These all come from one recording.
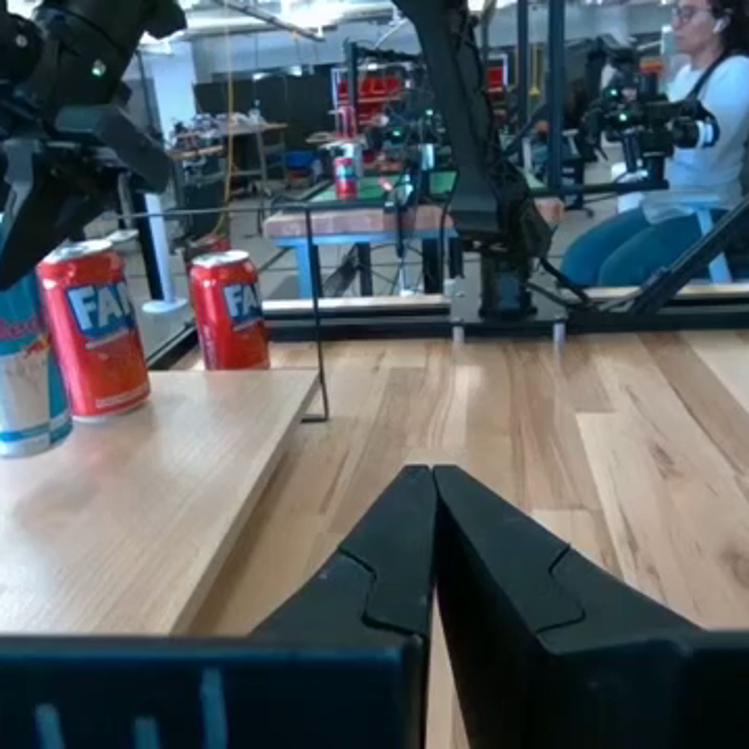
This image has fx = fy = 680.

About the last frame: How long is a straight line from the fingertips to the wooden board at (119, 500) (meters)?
0.323
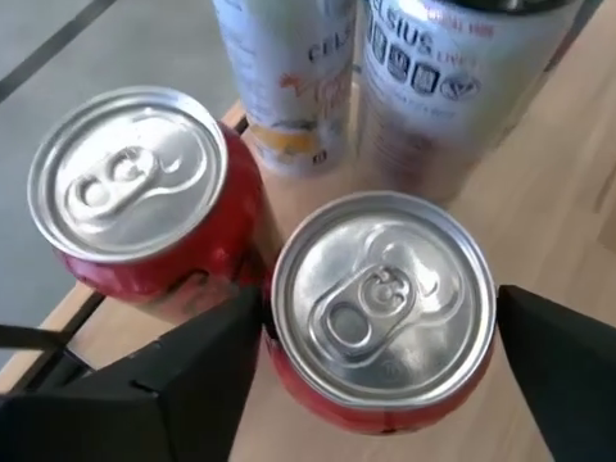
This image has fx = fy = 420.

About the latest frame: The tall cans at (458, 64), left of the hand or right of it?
right
